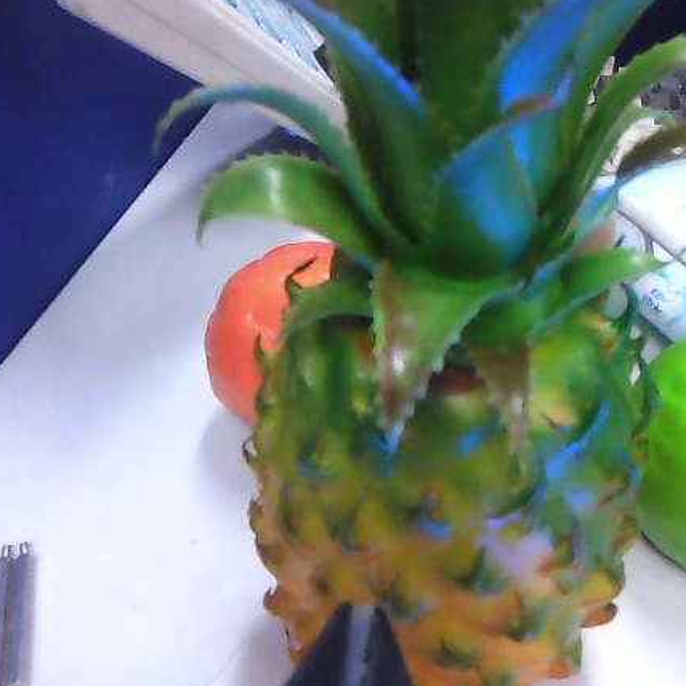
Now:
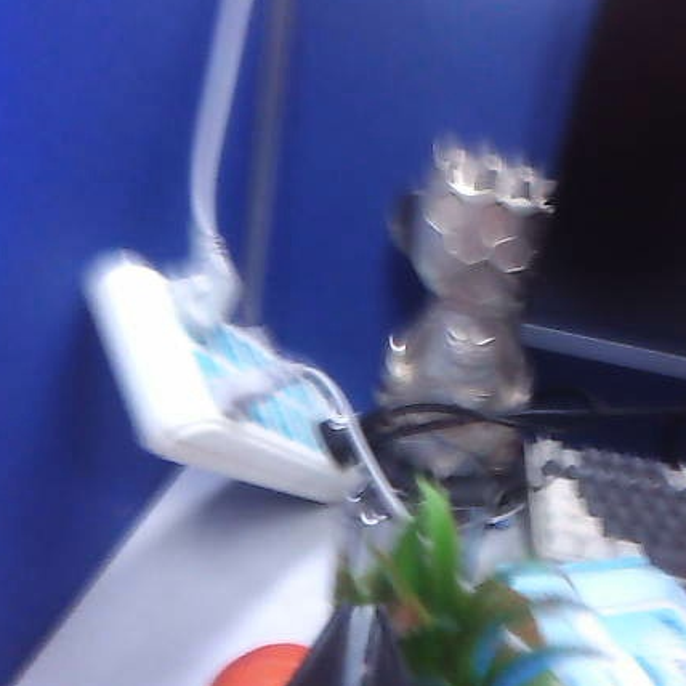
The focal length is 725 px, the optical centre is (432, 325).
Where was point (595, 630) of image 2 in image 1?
[684, 213]
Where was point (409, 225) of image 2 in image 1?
out of view
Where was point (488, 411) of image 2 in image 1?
hidden
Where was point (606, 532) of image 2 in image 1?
hidden
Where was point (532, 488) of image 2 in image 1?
hidden
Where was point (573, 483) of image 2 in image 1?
hidden
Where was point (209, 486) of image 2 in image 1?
[211, 161]
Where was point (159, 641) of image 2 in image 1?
[178, 299]
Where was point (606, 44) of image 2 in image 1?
out of view
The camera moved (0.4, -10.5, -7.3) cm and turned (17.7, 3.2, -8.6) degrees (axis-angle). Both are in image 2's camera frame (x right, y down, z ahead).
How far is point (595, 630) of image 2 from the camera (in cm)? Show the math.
Match in image 1: (684, 213)
Lens distortion: small
Corrected for the turn = (684, 213) rotated by (-17.7, -3.2, 8.6) degrees = (638, 474)
Shift in y = 474 - 630 = -156 px
Pixels from centre = 474 - 325 = 149 px
Depth = (focal length * move down - pixels from centre * move ahead) / shift = (725 * (-10.5) - 149 * (-7.3)) / (-156) = (-7612.5 - (-1087.7)) / (-156) = -6524.8 / (-156) = 41.8 cm
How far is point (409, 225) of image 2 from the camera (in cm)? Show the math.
Match in image 1: out of view, so can't triangulate
Depth by eye ≈ 58.4 cm
